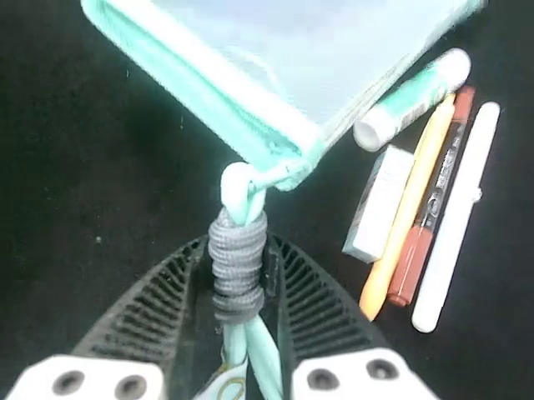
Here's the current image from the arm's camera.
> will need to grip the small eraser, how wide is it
~0.019m
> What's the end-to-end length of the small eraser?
~0.065m
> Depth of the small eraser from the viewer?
~0.195m
